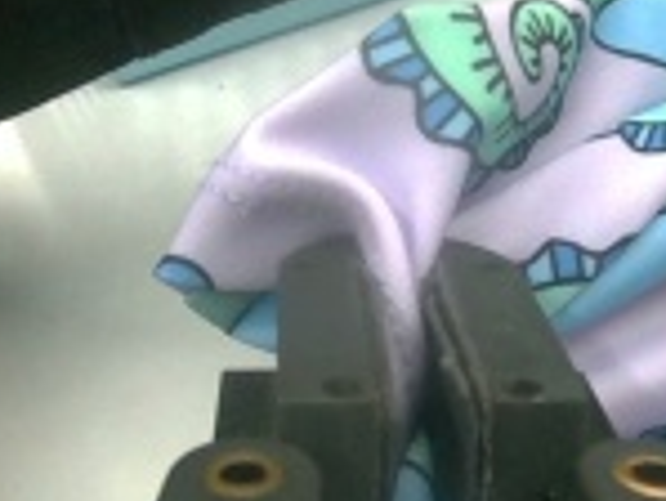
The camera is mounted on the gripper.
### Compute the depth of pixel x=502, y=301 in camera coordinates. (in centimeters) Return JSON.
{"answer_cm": 9.2}

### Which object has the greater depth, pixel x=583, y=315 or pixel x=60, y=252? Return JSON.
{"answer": "pixel x=60, y=252"}

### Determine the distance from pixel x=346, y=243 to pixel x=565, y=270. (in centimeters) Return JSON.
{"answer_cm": 3.0}

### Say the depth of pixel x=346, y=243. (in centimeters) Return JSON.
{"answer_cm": 10.5}

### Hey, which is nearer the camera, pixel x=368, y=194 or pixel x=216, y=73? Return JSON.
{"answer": "pixel x=368, y=194"}

